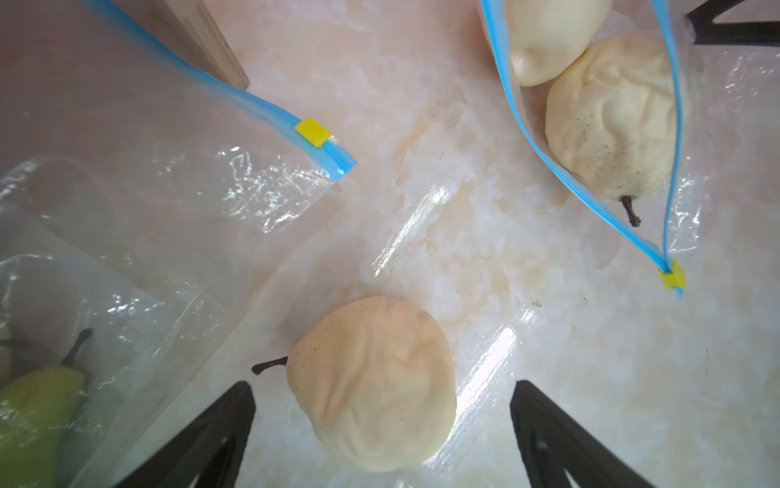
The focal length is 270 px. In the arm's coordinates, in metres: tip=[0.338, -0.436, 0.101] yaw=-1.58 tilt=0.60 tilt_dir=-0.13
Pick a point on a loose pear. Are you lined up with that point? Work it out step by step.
Loose pear: pixel (371, 406)
Going straight down, the gripper lands at: (381, 372)
Offset right in the image: about -0.004 m
Offset up in the image: about -0.012 m
Image right, in the arm's axes = (cos(yaw), sin(yaw)) = (cos(-1.58), sin(-1.58)) = (-0.009, -1.000)
Image up, in the arm's axes = (-sin(yaw), cos(yaw)) = (1.000, -0.009)
Move = offset right * image right + offset up * image up = -0.004 * (-0.009, -1.000) + (-0.012) * (1.000, -0.009) = (-0.012, 0.004) m
Target = tip + move = (0.338, -0.436) + (-0.012, 0.004) = (0.326, -0.432) m
Distance to move = sqrt((-0.012)^2 + 0.004^2) = 0.013 m
Lined up (within 0.02 m)? 0.013 < 0.02, so yes
